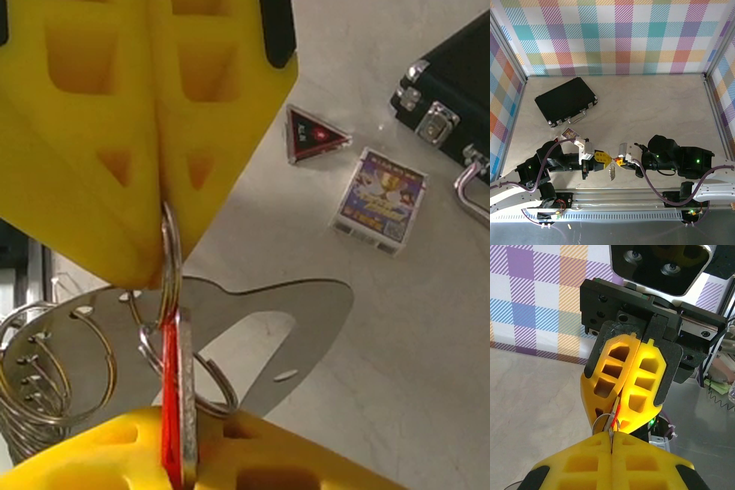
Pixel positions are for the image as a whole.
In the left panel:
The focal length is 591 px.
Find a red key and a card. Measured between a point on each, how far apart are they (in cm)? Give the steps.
Red key: pixel (174, 400), depth ≈ 7.8 cm
Card: pixel (379, 190), depth ≈ 49.0 cm
Offset across the image ≈ 17.9 cm
Depth offset = 49.0 − 7.8 = 41.2 cm
Total distance = √(offset across the image² + depth offset²) = √(17.9² + 41.2²) = 44.9 cm
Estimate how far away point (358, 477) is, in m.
0.068
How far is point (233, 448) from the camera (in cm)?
7.5
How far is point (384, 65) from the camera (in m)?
0.618
